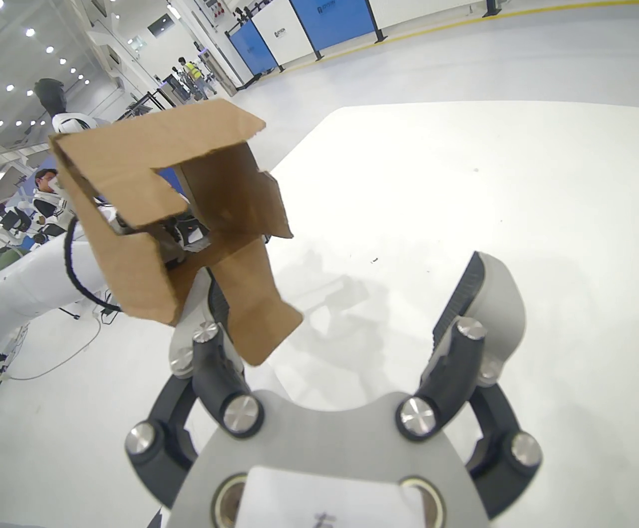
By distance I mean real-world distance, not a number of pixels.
range point <266, 144> to point <370, 18>:
2245 mm.
point <463, 191> depth from viewpoint:
356 mm.
point <487, 160> z distance from camera:
368 mm.
point <266, 144> depth estimate:
2779 mm.
more remote of point <292, 137> and point <494, 189>:
Point <292, 137>.
camera depth of point <488, 140>:
390 mm.
point <370, 18> camera distance:
3055 mm.
real distance point <292, 137> to point <488, 140>:
2445 mm.
